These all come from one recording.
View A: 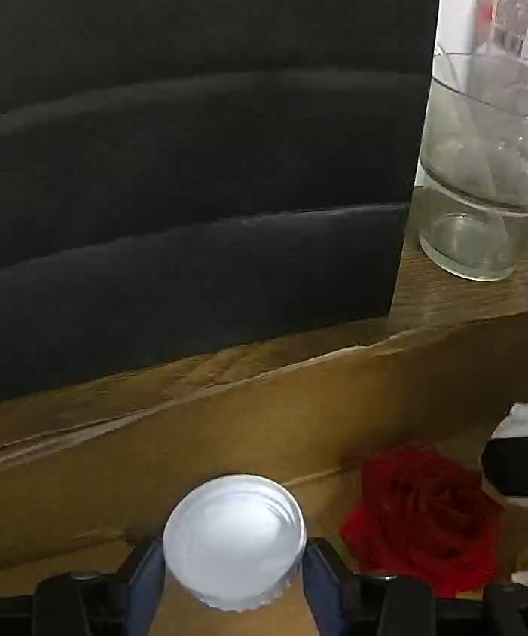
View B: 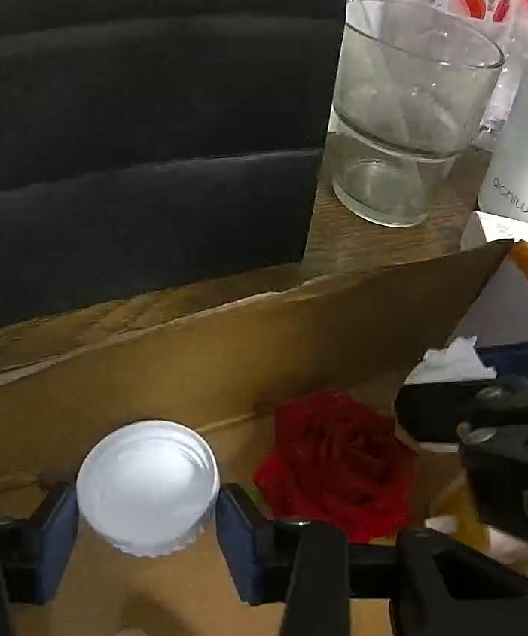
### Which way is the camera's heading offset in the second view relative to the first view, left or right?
right

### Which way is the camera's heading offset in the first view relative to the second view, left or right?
left

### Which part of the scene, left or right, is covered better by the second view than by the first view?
right

